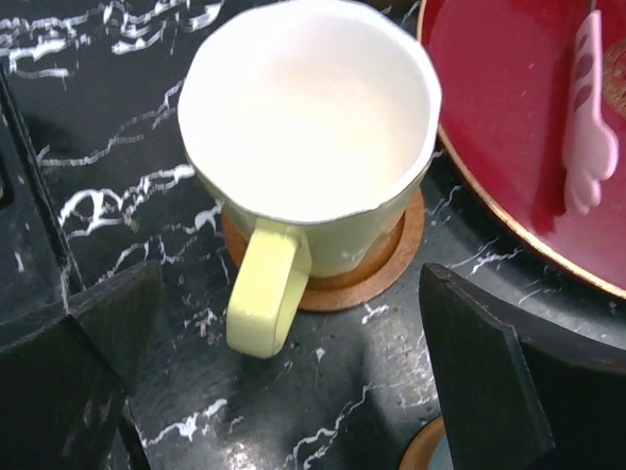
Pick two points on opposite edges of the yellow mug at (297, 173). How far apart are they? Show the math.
Real size ≈ 6.8 cm
Endpoints: (210, 193), (434, 144)
Size in pixels = sqrt((434 - 210)^2 + (193 - 144)^2) = 229 px
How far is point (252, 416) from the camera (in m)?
0.226
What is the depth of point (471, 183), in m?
0.234
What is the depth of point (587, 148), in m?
0.233
